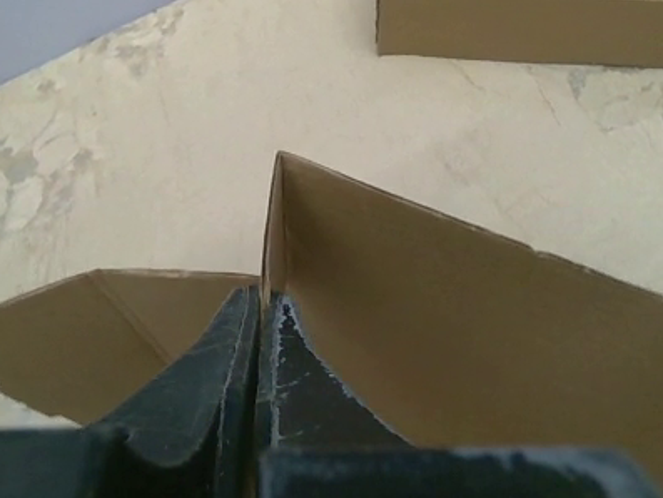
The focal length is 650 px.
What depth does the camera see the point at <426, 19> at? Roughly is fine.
around 45 centimeters
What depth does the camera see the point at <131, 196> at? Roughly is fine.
around 44 centimeters
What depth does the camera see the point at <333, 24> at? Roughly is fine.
around 50 centimeters
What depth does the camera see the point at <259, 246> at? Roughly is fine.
around 42 centimeters
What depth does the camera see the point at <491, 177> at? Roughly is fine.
around 44 centimeters
